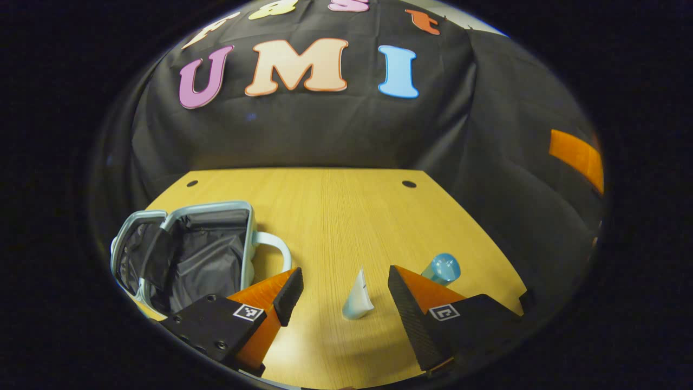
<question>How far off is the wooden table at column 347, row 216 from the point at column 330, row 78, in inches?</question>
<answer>20.3 in</answer>
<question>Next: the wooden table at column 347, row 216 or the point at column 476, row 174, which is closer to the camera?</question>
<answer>the wooden table at column 347, row 216</answer>
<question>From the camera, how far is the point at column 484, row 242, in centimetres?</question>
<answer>33.3 cm</answer>
